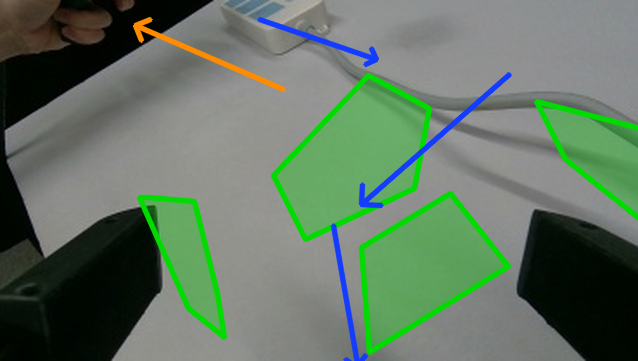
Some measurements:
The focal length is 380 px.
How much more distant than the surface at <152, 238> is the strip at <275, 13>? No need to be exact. It's 12 inches farther away.
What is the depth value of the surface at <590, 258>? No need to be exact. Around 3 inches.
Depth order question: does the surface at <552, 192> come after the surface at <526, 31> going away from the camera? no
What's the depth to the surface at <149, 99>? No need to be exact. Roughly 16 inches from the viewpoint.
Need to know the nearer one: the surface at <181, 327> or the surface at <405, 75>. That would be the surface at <181, 327>.
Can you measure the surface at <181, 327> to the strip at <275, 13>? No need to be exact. 12 inches
